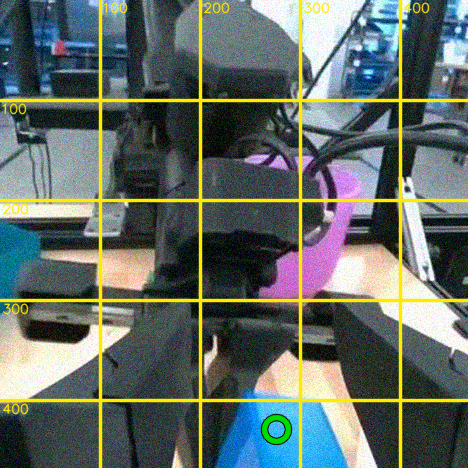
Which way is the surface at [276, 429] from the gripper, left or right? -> right
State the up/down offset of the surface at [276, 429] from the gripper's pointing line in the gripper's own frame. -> down by 6.2 centimetres
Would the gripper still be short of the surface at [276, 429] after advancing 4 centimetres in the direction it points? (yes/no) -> no
